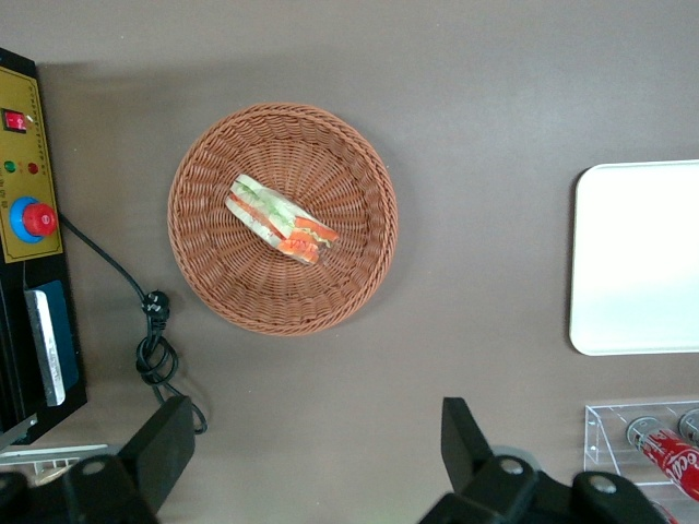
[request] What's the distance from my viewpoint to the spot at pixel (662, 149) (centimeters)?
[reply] The spot at pixel (662, 149) sits about 55.6 centimeters away.
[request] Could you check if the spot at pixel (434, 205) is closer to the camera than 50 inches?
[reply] yes
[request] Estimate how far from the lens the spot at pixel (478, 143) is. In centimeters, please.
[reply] 56.3 centimeters from the camera.
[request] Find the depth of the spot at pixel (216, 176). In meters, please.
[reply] It's roughly 0.566 meters from the lens.
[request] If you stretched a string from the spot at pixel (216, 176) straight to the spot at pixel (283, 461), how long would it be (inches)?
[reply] It's about 17.2 inches.
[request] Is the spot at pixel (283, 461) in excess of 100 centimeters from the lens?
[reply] no
